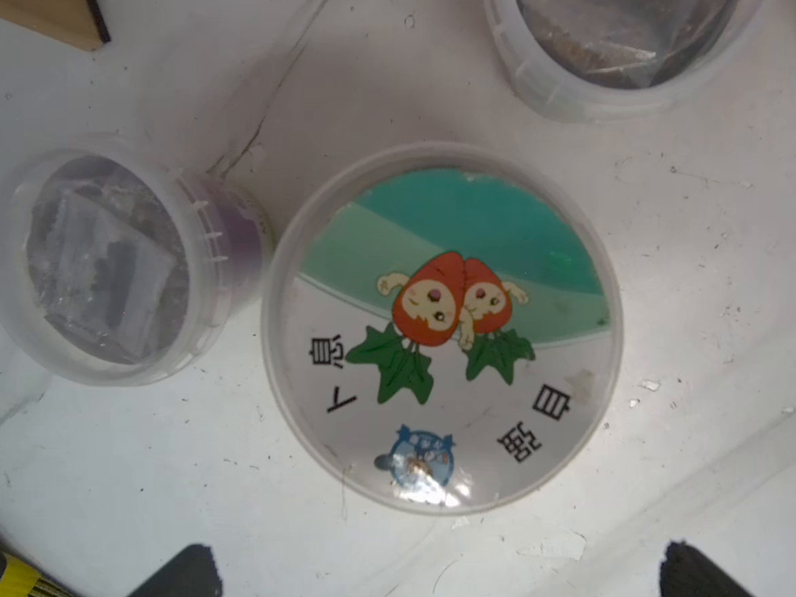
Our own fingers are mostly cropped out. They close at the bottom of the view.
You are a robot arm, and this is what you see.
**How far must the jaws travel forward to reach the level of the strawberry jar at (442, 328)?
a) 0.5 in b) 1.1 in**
b) 1.1 in

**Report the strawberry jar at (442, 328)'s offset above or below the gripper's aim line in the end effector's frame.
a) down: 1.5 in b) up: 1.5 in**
b) up: 1.5 in

